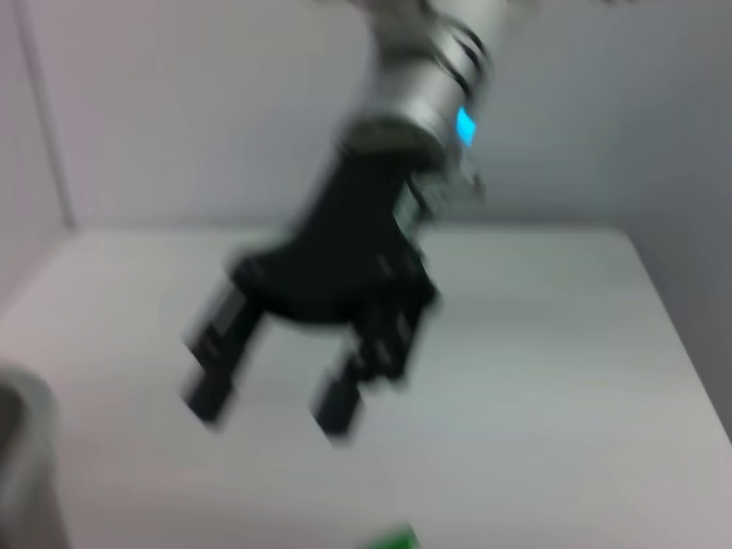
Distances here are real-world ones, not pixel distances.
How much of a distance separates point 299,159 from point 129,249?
20.8cm

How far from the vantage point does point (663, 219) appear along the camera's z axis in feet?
2.703

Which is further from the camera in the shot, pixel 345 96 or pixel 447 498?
pixel 345 96

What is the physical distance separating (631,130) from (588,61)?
8.8cm

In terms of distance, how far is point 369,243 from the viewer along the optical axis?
317 mm

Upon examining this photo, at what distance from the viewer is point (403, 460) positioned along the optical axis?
0.523 meters

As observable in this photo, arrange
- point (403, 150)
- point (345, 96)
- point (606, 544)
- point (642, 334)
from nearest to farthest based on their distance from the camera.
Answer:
point (403, 150) → point (606, 544) → point (642, 334) → point (345, 96)

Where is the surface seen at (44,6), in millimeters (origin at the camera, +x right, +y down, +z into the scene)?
(-290, -242, 694)

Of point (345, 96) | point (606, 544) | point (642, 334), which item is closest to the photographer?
point (606, 544)

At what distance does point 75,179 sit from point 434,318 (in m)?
0.396

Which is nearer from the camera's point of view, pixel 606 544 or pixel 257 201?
pixel 606 544

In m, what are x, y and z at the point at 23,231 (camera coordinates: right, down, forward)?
(-0.317, -0.039, 0.708)

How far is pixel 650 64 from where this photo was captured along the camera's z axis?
0.738 m

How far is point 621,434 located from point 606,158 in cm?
34.6

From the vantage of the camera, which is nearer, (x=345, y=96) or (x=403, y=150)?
(x=403, y=150)

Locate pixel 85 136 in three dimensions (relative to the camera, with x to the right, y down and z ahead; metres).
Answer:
(-0.279, -0.137, 0.762)

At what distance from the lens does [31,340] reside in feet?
2.187

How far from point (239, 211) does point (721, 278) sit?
0.539 meters

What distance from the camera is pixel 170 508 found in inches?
19.34

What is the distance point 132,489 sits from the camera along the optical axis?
507 mm

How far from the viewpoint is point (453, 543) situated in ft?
1.507

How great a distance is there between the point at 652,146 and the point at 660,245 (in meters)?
0.118

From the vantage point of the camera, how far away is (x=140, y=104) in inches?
29.40
